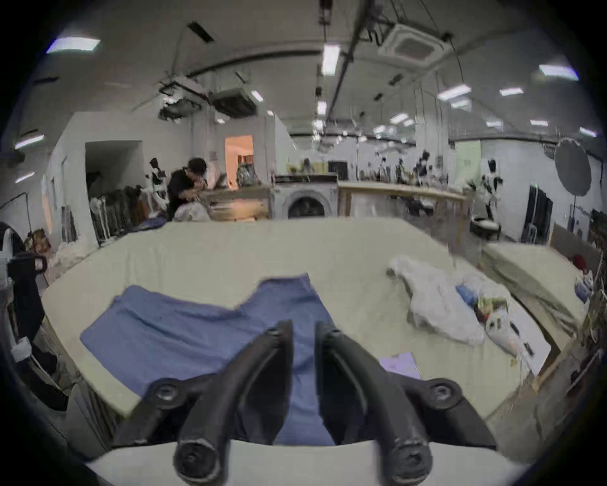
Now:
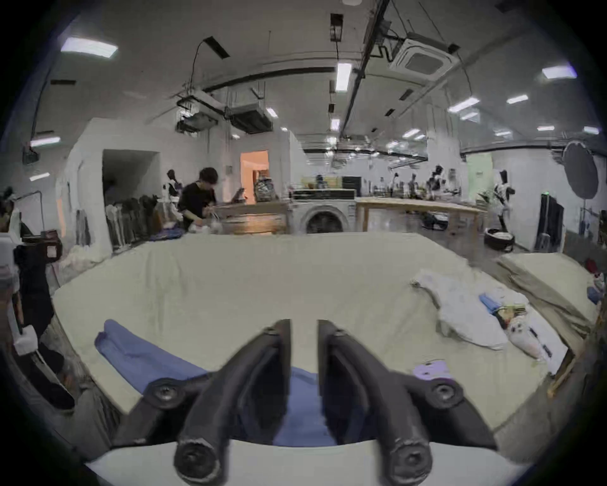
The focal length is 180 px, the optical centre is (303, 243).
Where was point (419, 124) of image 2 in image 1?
[408, 110]
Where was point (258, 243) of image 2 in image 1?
[237, 230]
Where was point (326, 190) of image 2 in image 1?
[309, 175]
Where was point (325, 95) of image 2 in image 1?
[312, 78]
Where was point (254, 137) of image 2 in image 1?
[238, 121]
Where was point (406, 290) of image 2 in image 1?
[381, 278]
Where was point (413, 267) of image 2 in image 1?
[391, 254]
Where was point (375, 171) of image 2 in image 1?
[362, 156]
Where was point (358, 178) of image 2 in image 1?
[345, 163]
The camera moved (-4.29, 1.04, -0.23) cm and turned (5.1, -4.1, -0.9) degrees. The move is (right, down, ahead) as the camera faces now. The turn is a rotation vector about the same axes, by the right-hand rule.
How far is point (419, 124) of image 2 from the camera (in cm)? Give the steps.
Same point in image 1: (408, 110)
Lens distortion: too large to triangulate
Estimated depth ≈ 509.2 cm
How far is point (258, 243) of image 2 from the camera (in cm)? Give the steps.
Same point in image 1: (237, 230)
Lens distortion: small
With the camera's turn undone = (237, 230) rotated by (-5.1, 4.1, 0.9) degrees = (252, 245)
Disparity in x = 252 - 258 = -6 px, too small to triangulate
Estimated depth ≈ 98.9 cm
